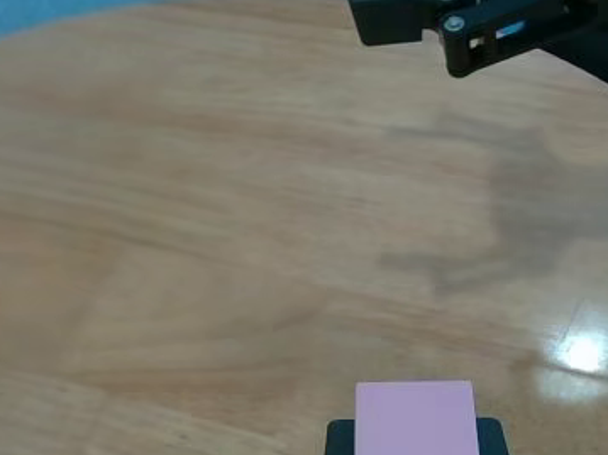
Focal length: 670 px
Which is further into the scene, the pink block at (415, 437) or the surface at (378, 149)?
surface at (378, 149)
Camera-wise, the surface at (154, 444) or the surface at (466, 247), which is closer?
surface at (154, 444)
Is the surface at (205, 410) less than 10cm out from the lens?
No
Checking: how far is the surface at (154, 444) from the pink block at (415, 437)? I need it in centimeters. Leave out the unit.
14.5
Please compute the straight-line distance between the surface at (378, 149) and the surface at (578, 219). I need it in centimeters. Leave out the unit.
11.2
